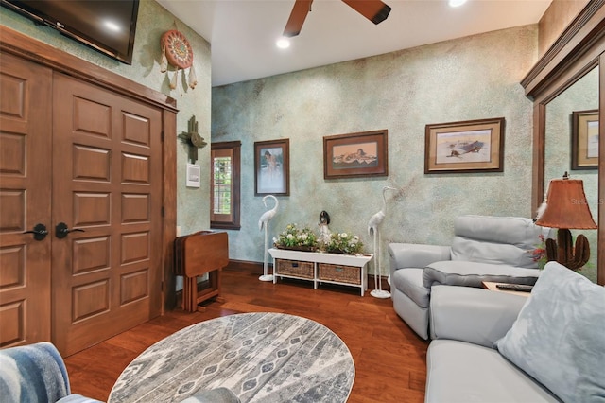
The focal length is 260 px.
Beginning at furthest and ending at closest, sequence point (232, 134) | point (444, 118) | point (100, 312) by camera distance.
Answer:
point (232, 134) → point (444, 118) → point (100, 312)

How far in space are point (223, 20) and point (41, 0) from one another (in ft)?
4.82

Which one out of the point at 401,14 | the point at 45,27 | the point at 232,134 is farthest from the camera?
the point at 232,134

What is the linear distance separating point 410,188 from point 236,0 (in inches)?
107

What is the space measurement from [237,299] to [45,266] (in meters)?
1.72

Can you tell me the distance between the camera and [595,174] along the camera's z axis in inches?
71.4

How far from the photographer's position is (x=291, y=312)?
8.68ft

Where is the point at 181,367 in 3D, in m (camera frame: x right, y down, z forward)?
(-0.59, 0.81, 1.28)

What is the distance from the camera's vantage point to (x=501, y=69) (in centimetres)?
289

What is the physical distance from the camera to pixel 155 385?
115 centimetres

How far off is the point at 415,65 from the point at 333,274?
2.76 m

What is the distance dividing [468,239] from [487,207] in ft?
1.68

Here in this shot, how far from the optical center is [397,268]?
2768 mm

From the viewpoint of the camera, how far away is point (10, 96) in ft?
5.24

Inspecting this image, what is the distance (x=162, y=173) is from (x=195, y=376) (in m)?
1.92

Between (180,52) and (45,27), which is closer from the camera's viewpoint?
(45,27)

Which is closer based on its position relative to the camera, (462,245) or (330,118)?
(462,245)

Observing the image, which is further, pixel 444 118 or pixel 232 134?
pixel 232 134

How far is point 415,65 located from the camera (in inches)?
126

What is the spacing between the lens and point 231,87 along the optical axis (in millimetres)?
4242

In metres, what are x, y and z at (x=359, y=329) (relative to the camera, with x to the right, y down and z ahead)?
(0.50, 1.13, 2.31)

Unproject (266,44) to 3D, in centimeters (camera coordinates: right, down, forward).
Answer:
(-44, -188, 315)

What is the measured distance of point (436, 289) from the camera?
1.59m
